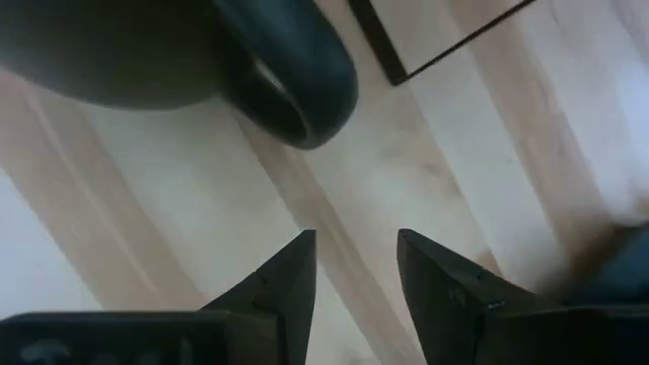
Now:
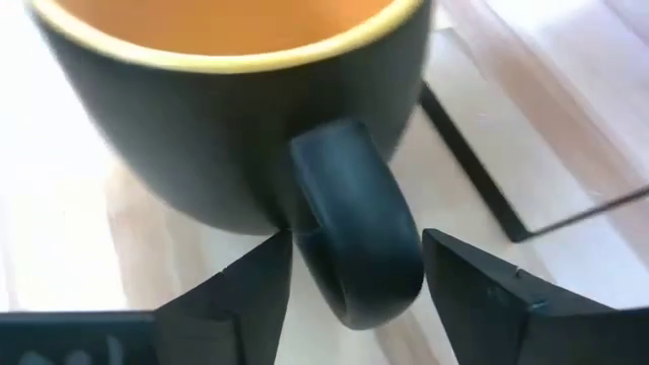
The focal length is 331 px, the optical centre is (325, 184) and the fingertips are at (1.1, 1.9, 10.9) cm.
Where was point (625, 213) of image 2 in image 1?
[481, 43]
